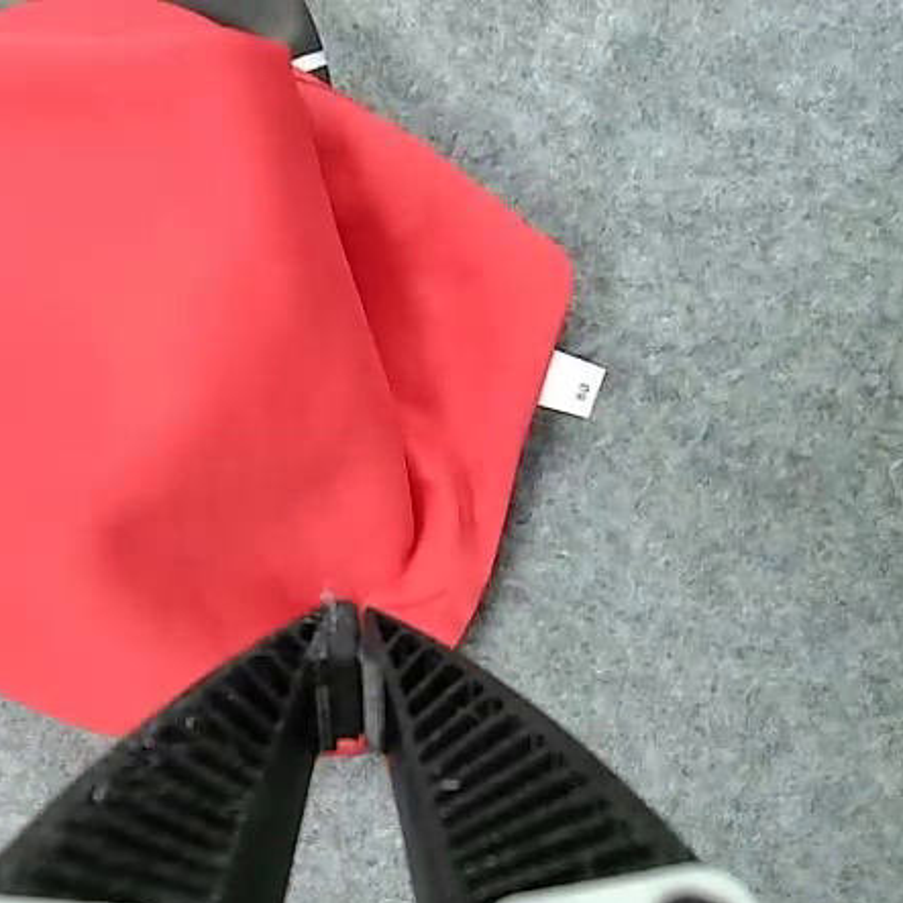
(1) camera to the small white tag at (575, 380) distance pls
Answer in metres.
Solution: Depth: 0.247 m.
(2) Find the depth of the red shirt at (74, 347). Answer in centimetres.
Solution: Depth: 18.6 cm.
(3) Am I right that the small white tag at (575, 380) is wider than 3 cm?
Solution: Nope
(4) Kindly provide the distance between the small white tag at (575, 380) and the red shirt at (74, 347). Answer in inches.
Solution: About 5.0 in, straight-line.
